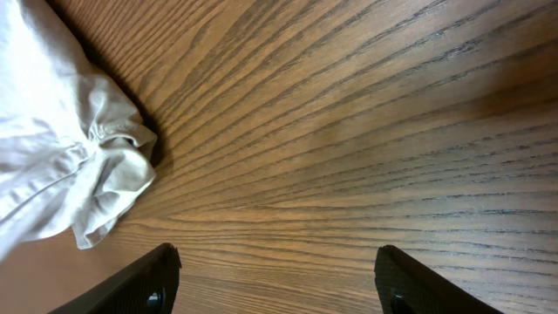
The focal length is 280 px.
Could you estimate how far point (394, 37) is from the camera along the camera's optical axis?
0.116 m

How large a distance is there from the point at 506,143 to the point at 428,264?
0.073 metres

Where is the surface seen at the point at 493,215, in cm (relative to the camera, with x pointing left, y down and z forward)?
(-9.4, 2.6, 12.1)

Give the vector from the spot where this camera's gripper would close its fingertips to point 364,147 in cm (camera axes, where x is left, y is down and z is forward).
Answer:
(-4.4, -3.9, 4.7)

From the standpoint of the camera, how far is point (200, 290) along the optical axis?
306 millimetres

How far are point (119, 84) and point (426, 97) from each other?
0.763ft

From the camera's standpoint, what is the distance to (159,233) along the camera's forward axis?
1.003ft

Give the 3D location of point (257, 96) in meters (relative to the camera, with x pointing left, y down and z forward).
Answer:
(0.011, -0.035, 0.165)

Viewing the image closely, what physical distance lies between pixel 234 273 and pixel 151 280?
0.193 metres

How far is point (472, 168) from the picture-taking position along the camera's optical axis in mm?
118

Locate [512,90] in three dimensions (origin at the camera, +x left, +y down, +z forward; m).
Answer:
(-0.086, -0.024, 0.102)

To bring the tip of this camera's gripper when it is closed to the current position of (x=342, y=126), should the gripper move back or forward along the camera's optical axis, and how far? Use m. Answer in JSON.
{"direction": "forward", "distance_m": 0.049}

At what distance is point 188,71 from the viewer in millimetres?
188

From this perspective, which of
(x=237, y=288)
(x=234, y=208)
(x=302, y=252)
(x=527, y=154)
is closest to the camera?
(x=527, y=154)

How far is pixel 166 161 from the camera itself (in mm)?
244

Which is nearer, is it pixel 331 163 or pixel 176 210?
pixel 331 163

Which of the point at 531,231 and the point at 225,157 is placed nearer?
the point at 531,231

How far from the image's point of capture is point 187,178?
236mm

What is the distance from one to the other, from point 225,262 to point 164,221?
8.3cm

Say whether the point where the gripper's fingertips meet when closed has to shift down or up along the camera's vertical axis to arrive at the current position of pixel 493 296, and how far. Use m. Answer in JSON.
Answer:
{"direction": "down", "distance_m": 0.033}

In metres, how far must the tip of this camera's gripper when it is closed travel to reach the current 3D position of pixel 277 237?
0.111

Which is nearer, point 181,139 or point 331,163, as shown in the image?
point 331,163

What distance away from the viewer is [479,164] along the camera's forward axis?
0.116 metres

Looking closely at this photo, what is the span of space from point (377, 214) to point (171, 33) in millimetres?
169

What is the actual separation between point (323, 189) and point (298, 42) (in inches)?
3.22

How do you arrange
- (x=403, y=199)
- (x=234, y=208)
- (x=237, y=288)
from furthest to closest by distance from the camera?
1. (x=237, y=288)
2. (x=234, y=208)
3. (x=403, y=199)

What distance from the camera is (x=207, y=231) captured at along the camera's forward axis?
251mm
